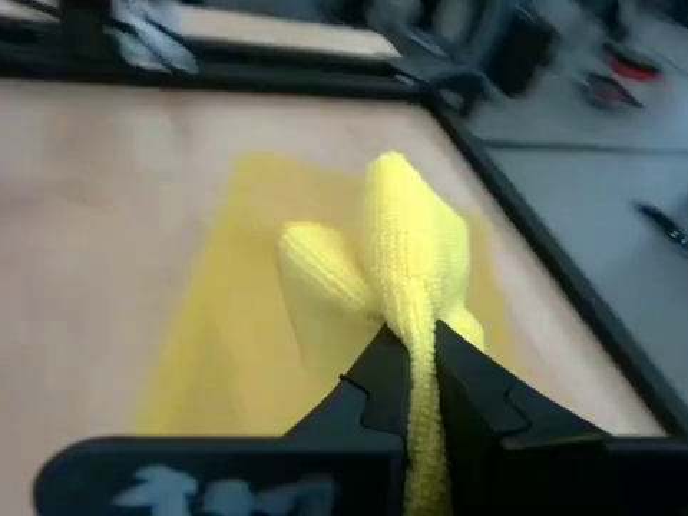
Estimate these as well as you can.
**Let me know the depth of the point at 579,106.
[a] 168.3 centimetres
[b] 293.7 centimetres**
b

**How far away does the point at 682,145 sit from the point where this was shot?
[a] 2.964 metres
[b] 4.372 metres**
a

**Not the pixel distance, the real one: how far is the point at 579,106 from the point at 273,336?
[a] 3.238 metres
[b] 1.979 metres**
a

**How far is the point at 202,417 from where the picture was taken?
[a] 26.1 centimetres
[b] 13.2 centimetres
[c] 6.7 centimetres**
a

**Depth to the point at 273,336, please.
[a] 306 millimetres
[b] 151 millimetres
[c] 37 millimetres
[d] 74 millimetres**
a

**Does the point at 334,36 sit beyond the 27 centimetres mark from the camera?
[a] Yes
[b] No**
a

